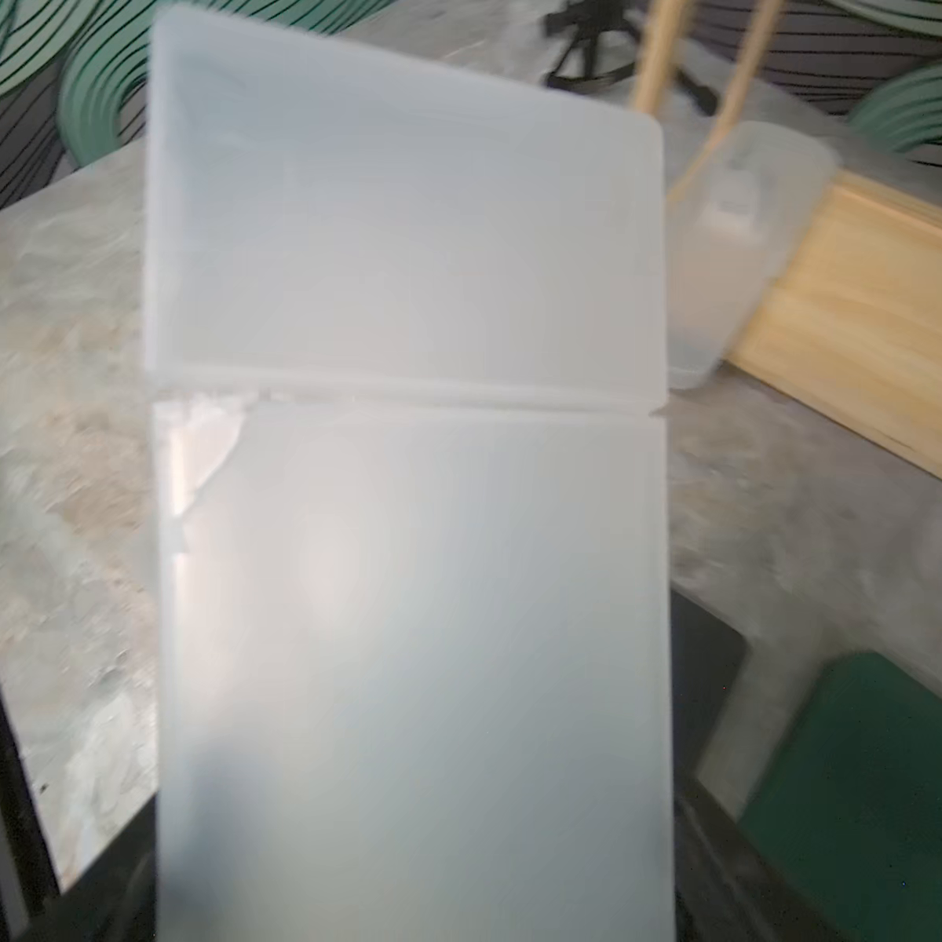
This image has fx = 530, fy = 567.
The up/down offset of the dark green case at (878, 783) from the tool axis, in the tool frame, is 4.9 inches down.
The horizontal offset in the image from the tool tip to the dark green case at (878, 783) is 7.6 inches to the right.
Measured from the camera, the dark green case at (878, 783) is 8.8 inches away.
